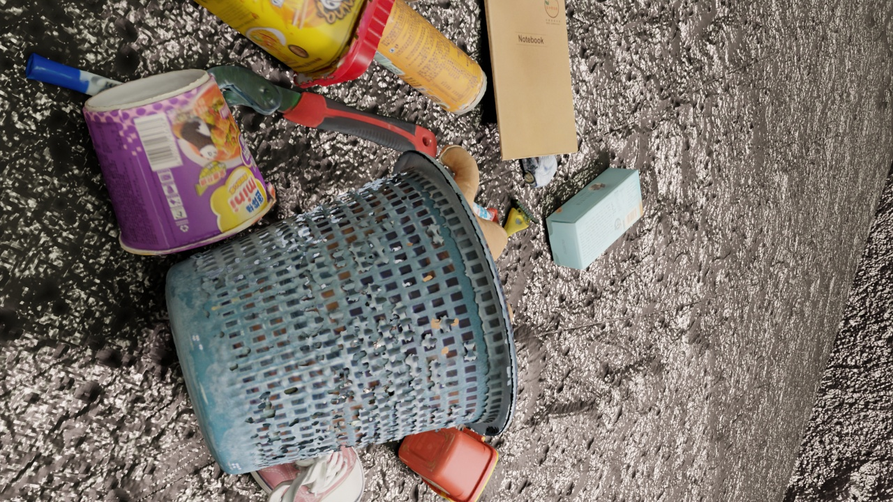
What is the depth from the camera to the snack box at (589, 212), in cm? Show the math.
Edges: (551, 253), (640, 181)
Actual span parallel to the image plane ≈ 16.1 cm
Span in pixels = √((640 - 551)² + (253 - 181)²) = 114 px
Focal length ≈ 640 px
Depth = focal length × actual span / span in pixels = 640 × 16.1 / 114 = 90.4 cm
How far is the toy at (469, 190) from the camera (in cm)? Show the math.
Edges: (401, 154), (505, 247)
Actual span parallel to the image plane ≈ 14.5 cm
Span in pixels = √((505 - 401)² + (247 - 154)²) = 140 px
Depth = focal length × actual span / span in pixels = 640 × 14.5 / 140 = 66.3 cm
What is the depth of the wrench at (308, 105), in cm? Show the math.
Edges: (215, 79), (437, 145)
Actual span parallel to the image plane ≈ 21.0 cm
Span in pixels = √((437 - 215)² + (145 - 79)²) = 232 px
Depth = focal length × actual span / span in pixels = 640 × 21.0 / 232 = 57.9 cm
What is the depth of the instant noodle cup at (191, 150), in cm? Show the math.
Edges: (152, 75), (201, 246)
Actual span parallel to the image plane ≈ 12.3 cm
Span in pixels = √((201 - 152)² + (246 - 75)²) = 178 px
Depth = focal length × actual span / span in pixels = 640 × 12.3 / 178 = 44.2 cm
